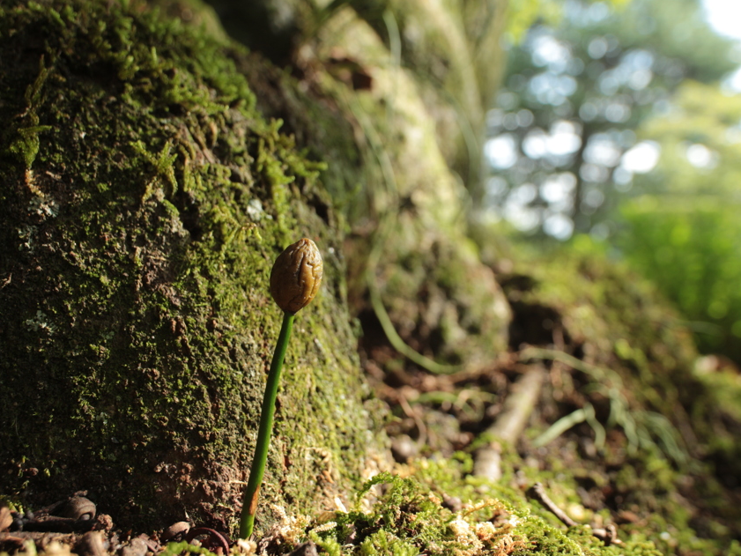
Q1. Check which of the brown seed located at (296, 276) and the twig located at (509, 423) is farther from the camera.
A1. twig

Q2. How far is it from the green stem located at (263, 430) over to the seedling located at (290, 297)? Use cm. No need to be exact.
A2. 2

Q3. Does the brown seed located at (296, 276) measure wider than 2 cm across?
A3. No

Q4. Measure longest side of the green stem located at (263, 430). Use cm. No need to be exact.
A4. 4

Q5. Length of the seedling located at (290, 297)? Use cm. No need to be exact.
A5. 5

